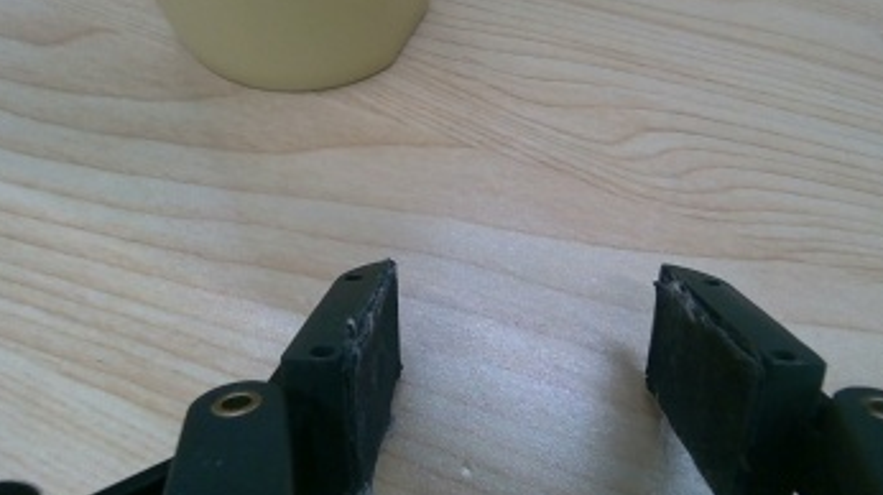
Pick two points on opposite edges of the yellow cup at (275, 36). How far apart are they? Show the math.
Physical size ≈ 5.9 cm
Endpoints: (177, 36), (409, 36)
Apparent size = 409 − 177 = 232 px
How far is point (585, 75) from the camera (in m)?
0.153
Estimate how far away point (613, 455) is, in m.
0.103
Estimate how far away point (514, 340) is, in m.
0.113
